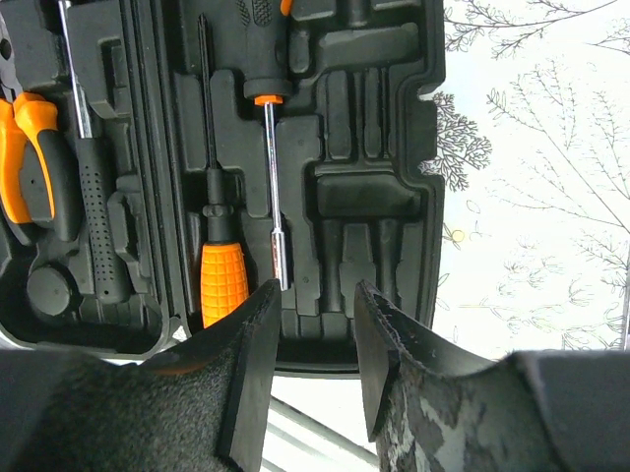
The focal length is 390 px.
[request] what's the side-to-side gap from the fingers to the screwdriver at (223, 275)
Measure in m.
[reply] Left 0.052 m.
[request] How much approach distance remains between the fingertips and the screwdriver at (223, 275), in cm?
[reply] 4.1 cm.
